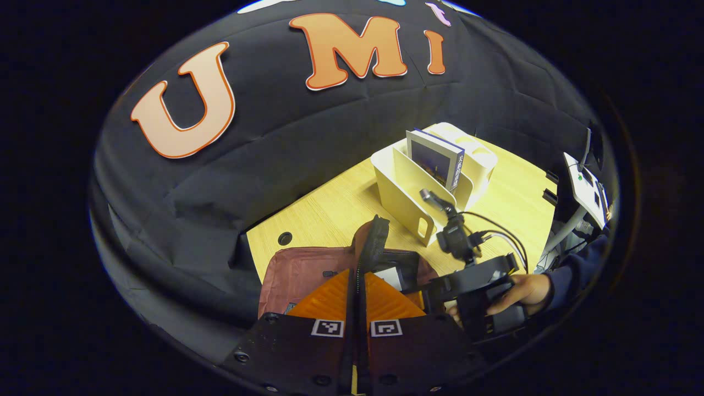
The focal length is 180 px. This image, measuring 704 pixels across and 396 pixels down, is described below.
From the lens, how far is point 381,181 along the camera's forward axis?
45.8 centimetres

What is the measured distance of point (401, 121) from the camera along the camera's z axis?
2.055 ft

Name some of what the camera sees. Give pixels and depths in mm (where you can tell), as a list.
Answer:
- dark-covered book (434, 159): 384 mm
- cream bookshelf (405, 192)
- cable (495, 224)
- maroon schoolbag (308, 269): 360 mm

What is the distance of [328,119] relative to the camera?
459mm

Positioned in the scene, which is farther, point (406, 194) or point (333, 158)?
point (333, 158)

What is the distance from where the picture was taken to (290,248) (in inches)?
15.36

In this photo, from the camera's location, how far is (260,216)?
1.951 ft

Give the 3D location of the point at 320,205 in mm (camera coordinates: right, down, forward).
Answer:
(-108, 17, 627)

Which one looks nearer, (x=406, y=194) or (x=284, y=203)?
(x=406, y=194)

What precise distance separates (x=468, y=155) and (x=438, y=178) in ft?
0.51

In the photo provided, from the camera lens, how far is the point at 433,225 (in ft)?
1.14

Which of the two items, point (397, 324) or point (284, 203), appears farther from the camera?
point (284, 203)

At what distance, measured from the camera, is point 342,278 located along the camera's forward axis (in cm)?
12.2

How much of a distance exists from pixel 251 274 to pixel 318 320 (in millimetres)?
600

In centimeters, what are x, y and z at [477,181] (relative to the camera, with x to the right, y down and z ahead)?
(39.5, -6.9, 44.0)

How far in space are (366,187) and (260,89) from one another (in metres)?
0.50

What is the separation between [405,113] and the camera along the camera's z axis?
1.952ft

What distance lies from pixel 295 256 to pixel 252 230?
0.35 m
